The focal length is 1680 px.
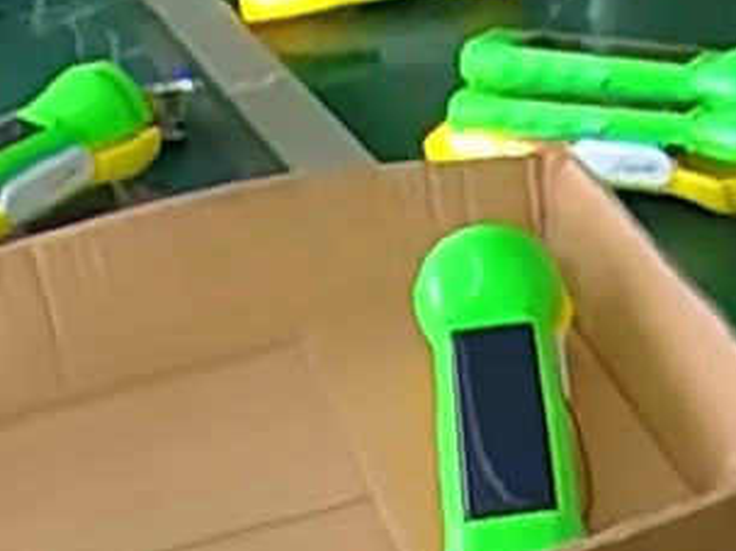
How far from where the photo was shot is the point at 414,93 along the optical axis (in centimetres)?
104.4

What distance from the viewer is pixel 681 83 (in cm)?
79.1

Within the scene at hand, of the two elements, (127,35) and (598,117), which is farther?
(127,35)

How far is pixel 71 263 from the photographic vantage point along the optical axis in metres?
0.61

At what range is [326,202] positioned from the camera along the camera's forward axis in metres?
0.64

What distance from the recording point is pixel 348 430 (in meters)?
0.67

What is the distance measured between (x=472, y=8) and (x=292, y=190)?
1.404 ft

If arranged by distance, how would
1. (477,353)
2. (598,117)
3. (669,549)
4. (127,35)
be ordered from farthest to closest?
1. (127,35)
2. (598,117)
3. (477,353)
4. (669,549)

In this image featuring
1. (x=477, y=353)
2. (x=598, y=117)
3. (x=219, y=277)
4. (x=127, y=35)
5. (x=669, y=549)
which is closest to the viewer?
(x=669, y=549)

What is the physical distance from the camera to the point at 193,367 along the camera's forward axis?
64.4 centimetres

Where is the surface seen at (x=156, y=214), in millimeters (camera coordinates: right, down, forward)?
(-76, -22, 621)

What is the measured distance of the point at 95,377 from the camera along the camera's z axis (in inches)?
24.48

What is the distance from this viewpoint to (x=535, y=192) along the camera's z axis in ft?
2.15

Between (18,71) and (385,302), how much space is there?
1.154 ft

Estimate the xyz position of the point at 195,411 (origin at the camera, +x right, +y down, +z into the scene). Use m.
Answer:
(-0.066, 0.052, 0.653)

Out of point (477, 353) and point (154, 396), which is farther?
point (154, 396)

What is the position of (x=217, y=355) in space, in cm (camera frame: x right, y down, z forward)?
(-5.7, 3.1, 64.7)

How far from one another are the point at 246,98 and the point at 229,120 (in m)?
0.04

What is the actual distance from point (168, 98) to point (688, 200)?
24.9 centimetres

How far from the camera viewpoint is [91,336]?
24.33 inches

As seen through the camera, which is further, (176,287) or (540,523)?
(176,287)

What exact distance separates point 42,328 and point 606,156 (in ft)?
0.89

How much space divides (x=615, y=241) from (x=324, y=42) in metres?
0.43
